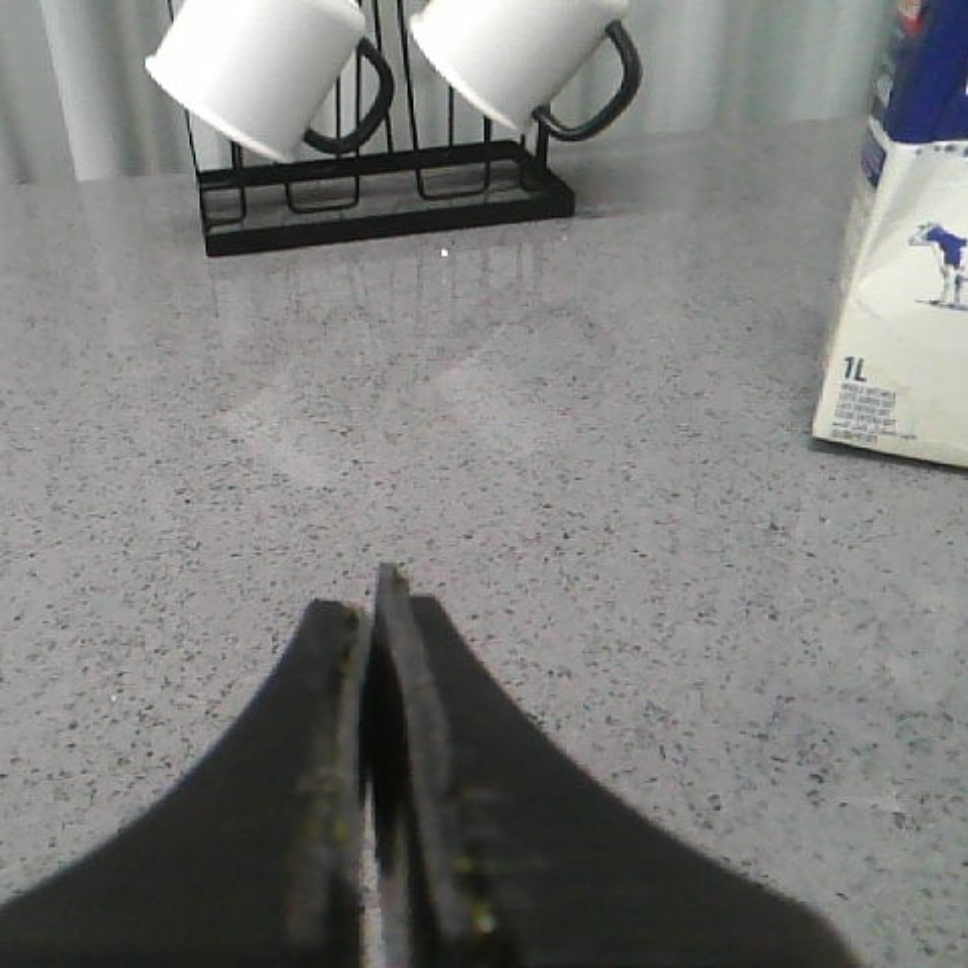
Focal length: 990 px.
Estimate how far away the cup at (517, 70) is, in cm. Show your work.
Actual span ≈ 10.8 cm
Edge pixels: (436, 70), (640, 70)
Apparent span = 640 − 436 = 204 px
Distance = focal length × actual span ÷ apparent span = 990 × 10.8 ÷ 204 = 52.4 cm
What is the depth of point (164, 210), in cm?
66.7
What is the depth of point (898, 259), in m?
0.320
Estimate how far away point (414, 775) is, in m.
0.081
